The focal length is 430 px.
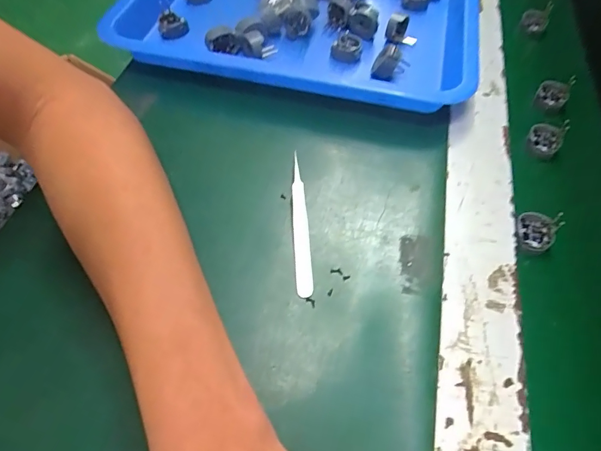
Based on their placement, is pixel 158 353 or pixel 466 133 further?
pixel 466 133

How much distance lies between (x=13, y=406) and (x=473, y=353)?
0.252 metres

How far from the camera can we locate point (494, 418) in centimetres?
22.6

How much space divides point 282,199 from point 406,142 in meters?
0.117

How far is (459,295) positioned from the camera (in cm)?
26.7

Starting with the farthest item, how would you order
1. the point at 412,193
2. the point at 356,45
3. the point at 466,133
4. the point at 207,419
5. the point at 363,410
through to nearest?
the point at 356,45 → the point at 466,133 → the point at 412,193 → the point at 363,410 → the point at 207,419

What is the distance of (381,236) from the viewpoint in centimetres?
28.8

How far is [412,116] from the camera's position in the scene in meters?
0.364

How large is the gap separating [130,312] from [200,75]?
10.18 inches

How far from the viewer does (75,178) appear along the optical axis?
0.779 feet

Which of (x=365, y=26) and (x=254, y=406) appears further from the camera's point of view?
(x=365, y=26)

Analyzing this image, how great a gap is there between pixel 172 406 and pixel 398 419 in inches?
4.42

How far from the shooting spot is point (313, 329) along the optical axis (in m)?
0.252

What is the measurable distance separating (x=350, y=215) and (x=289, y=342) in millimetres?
101

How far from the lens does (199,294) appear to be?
230mm

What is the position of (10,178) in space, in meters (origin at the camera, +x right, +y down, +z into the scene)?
(-0.607, -0.097, 0.894)

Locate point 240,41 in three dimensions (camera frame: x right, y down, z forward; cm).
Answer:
(-5.5, -16.9, 39.2)

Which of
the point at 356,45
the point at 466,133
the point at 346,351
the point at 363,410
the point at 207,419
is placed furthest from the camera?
the point at 356,45

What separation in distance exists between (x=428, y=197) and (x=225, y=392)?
0.634 ft

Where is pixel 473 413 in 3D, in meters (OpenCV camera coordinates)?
(0.092, 0.100, 0.227)

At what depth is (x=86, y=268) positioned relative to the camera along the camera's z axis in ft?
0.791

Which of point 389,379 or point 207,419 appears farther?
point 389,379

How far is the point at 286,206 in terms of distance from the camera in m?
0.306
